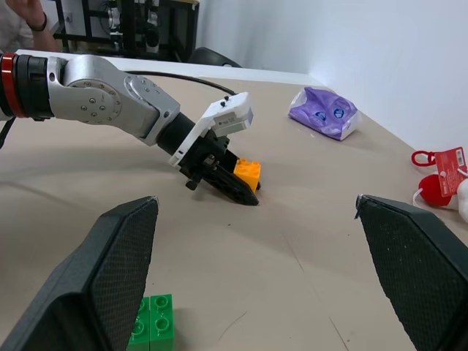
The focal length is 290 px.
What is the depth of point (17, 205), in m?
0.284
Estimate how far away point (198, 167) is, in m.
0.321
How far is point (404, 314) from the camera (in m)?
0.076
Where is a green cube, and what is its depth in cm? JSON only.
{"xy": [161, 318], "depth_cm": 18.2}
